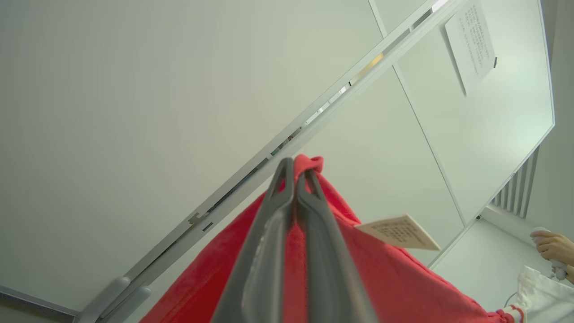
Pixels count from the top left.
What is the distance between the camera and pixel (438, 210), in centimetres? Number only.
113.4
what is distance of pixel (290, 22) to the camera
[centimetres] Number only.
57.1
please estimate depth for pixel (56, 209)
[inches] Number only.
19.1
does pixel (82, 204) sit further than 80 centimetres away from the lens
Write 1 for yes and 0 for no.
0
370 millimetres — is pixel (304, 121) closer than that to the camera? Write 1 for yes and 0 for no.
0
